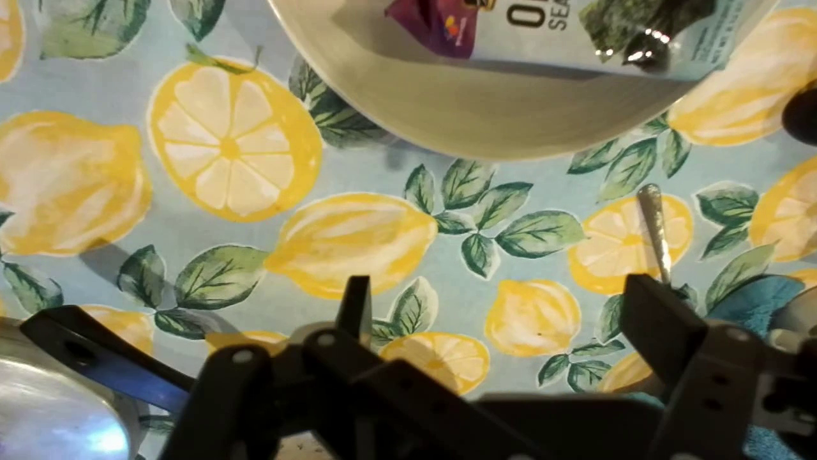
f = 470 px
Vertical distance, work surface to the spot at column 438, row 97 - 0.017 m.
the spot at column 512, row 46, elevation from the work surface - 0.050 m.
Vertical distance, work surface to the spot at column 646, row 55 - 0.052 m.
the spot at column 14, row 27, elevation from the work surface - 0.000 m.
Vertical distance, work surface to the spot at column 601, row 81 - 0.017 m.
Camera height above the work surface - 0.213 m.
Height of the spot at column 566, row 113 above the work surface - 0.021 m.
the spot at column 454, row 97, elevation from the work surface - 0.015 m.
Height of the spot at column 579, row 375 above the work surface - 0.000 m.
